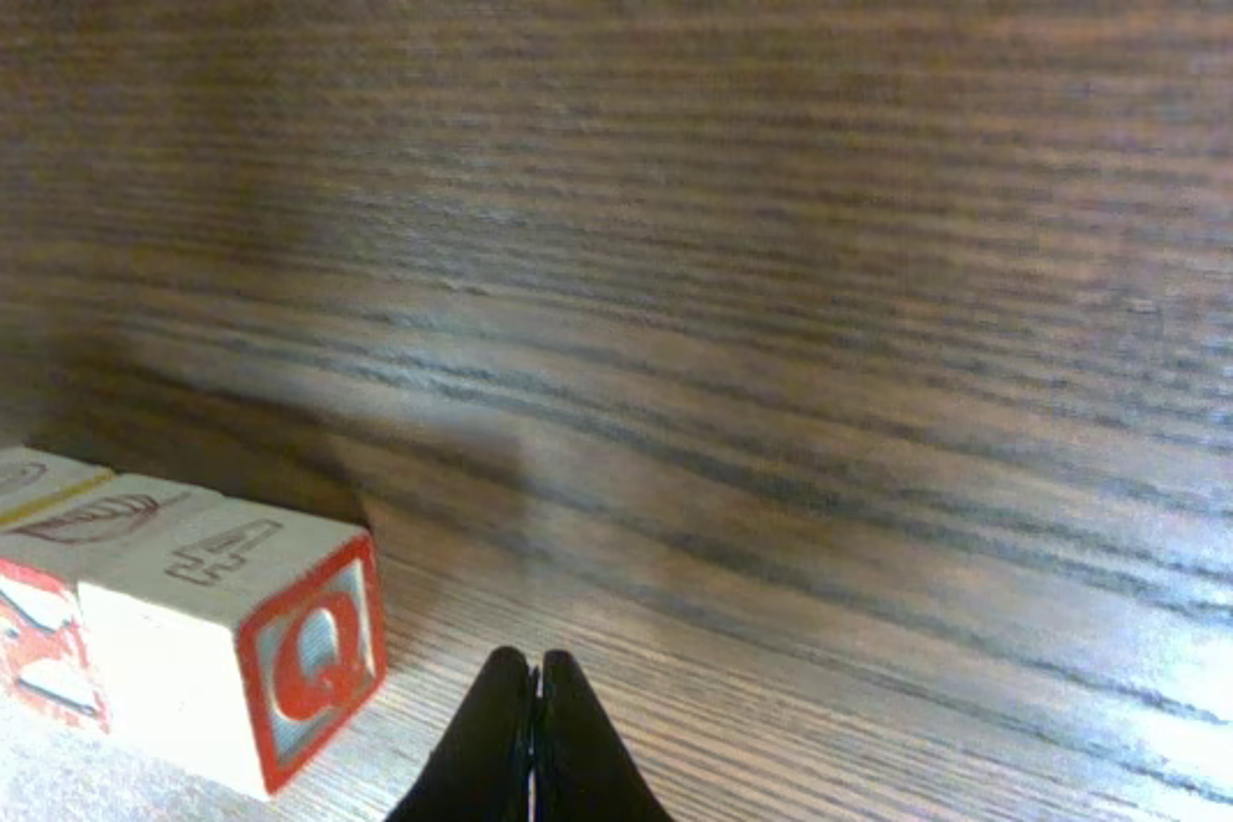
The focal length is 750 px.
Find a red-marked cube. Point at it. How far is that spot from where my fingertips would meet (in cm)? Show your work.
Where the fingertips would meet: pixel (527, 687), depth ≈ 9.5 cm
Red-marked cube: pixel (236, 608), depth ≈ 9.9 cm
Forward = object depth − fingertip depth = 9.9 − 9.5 = 0.4 cm
Right of the fingertips ≈ -3.9 cm
Down from the fingertips ≈ -0.9 cm
Straight-line distance = √(forward² + right² + down²) = √(0.4² + (-3.9)² + (-0.9)²) = 4.0 cm
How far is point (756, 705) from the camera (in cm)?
9.9
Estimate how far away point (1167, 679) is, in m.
0.077
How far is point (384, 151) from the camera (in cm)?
9.8
